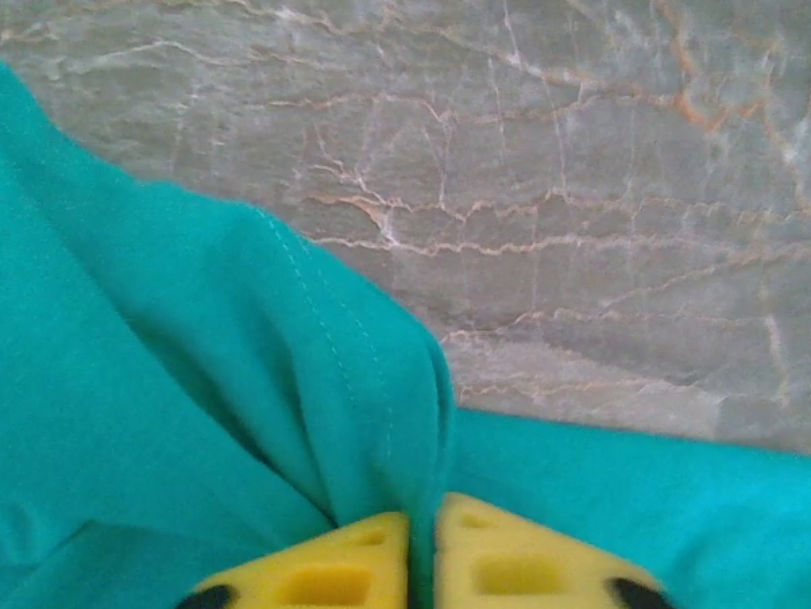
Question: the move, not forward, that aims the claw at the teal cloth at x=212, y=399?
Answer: Left: 4.1 centimetres and up: 1.4 centimetres.

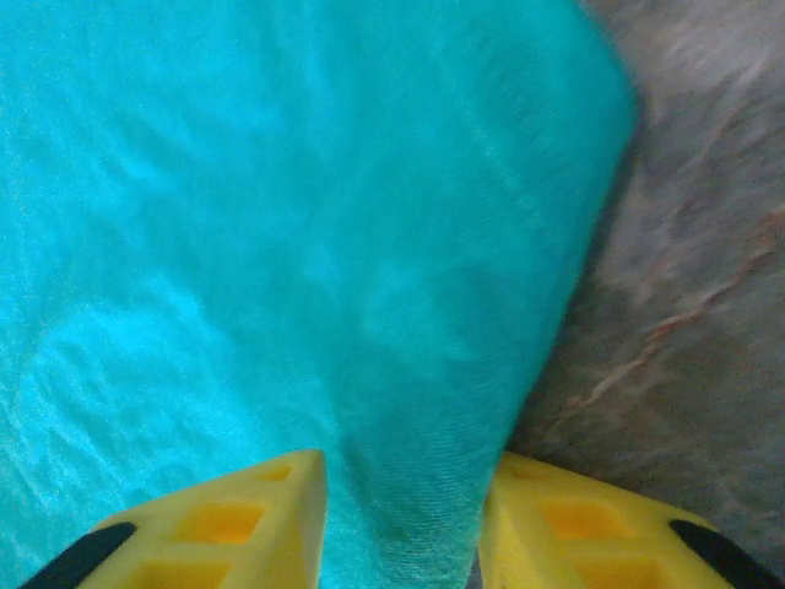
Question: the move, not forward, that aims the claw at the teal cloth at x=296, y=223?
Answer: Left: 2.2 centimetres and up: 4.0 centimetres.

